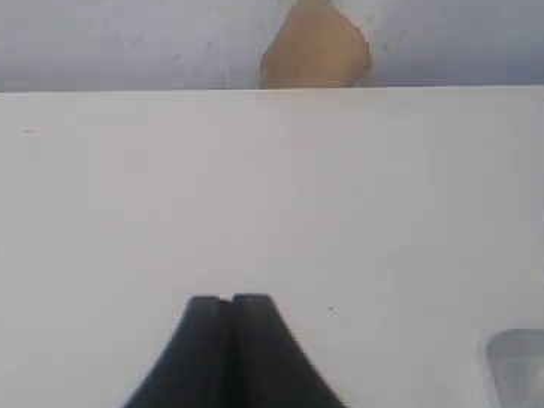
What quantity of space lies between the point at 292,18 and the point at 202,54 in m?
0.098

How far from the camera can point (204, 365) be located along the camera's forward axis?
9.3 centimetres

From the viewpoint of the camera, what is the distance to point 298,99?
28.29 inches

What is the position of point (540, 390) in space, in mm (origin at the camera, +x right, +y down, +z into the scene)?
(131, 90, 385)

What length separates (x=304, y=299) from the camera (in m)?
0.446

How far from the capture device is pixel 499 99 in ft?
2.342

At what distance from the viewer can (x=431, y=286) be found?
0.459 metres

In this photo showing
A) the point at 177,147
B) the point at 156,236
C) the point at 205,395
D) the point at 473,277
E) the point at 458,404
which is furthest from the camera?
the point at 177,147

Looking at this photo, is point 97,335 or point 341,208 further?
point 341,208

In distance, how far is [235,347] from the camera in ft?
0.324

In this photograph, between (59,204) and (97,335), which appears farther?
(59,204)

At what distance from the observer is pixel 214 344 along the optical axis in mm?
98

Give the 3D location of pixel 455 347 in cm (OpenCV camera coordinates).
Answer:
(9.7, 7.6, 41.2)

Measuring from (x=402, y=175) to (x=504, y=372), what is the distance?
21.5cm

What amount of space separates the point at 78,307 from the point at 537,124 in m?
0.432

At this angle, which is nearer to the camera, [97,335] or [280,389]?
[280,389]

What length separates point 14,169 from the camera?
588 millimetres

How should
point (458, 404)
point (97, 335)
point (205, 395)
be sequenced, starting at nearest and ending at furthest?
1. point (205, 395)
2. point (458, 404)
3. point (97, 335)

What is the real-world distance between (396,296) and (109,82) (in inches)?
16.94

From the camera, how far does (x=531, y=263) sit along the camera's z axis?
1.572 ft

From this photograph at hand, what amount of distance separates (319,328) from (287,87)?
384mm

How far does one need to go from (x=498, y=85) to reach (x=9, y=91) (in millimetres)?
507

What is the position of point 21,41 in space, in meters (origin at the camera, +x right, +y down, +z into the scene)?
(-0.257, -0.167, 0.731)
